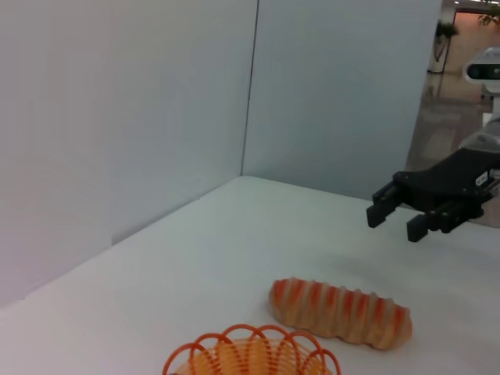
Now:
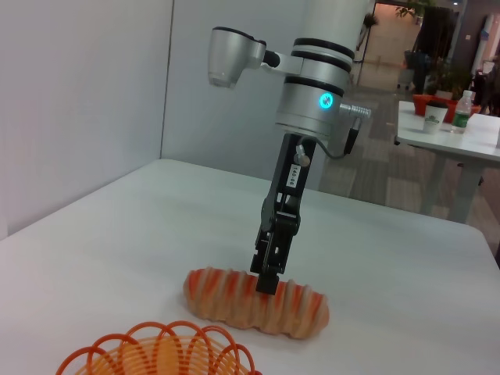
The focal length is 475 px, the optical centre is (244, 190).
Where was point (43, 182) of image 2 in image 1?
[141, 197]
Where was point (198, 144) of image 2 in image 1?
[277, 161]
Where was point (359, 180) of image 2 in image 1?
hidden
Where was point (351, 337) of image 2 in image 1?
[434, 350]
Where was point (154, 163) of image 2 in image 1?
[237, 180]
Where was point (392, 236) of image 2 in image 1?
[477, 253]
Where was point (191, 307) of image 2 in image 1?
[276, 314]
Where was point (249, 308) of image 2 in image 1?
[332, 317]
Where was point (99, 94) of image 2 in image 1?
[189, 117]
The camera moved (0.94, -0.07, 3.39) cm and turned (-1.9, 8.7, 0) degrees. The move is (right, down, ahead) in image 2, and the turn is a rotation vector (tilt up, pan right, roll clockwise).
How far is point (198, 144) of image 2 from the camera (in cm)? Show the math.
Match in image 1: (277, 161)
Lens distortion: small
With the camera's turn undone = (277, 161) rotated by (1.9, -8.7, 0) degrees = (205, 145)
Parallax in x = 205 - 198 = 7 px, too small to triangulate
Estimated depth ≈ 89.3 cm
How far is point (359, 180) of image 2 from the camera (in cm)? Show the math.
Match in image 1: hidden, so can't triangulate
Estimated depth ≈ 279.7 cm
